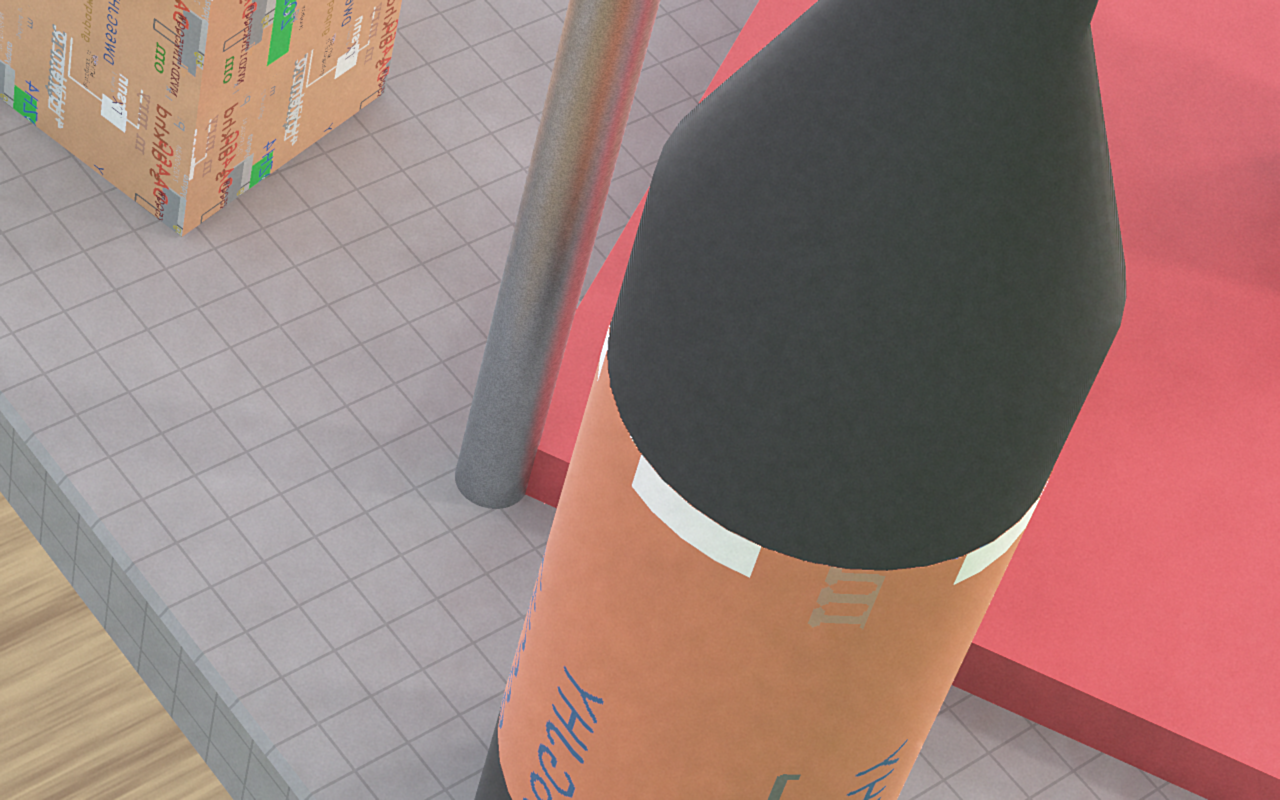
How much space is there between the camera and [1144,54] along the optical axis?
78.8 centimetres

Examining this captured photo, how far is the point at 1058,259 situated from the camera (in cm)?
45.9

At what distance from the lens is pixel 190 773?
1.467 m

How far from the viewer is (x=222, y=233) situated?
2.333 feet

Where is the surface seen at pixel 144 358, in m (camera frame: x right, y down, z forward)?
(-0.108, -0.009, 0.684)

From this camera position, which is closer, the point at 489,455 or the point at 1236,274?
the point at 489,455

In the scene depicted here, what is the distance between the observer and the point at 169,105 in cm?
68.2

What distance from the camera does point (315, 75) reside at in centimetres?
71.3

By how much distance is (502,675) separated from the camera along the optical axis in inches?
25.54

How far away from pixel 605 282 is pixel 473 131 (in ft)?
0.218

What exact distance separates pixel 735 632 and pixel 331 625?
0.163 m

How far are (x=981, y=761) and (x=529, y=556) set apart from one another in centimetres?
10.5

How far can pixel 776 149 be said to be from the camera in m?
0.457

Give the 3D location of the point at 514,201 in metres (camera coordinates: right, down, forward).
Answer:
(-0.029, -0.046, 0.735)

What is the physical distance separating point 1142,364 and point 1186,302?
2.5cm

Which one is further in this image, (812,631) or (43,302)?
(43,302)

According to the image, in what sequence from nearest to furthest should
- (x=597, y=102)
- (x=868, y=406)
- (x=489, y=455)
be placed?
(x=868, y=406) → (x=597, y=102) → (x=489, y=455)

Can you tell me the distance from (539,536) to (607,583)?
15.4 centimetres

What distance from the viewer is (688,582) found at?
50.4cm

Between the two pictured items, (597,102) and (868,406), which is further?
(597,102)

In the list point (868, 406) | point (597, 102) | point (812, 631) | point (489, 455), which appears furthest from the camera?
point (489, 455)

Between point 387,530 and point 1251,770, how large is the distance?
18.7cm

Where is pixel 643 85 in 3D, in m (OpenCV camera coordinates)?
(0.001, -0.077, 0.769)
